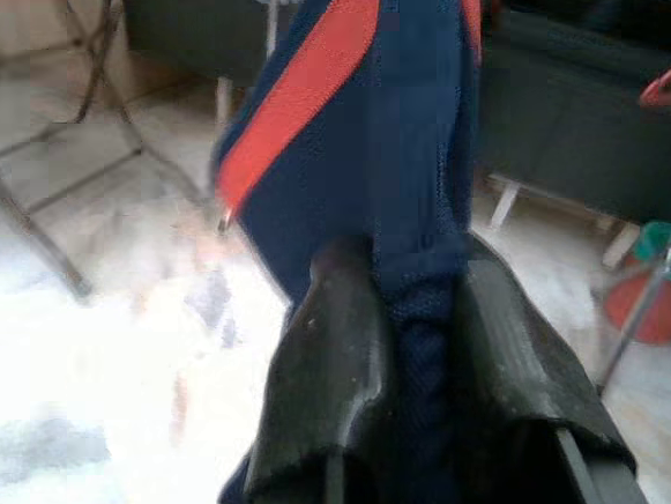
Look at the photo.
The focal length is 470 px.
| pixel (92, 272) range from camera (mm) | 1124 |
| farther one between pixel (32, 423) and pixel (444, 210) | pixel (32, 423) |
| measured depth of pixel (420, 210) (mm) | 72 |
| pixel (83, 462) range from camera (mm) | 815 |
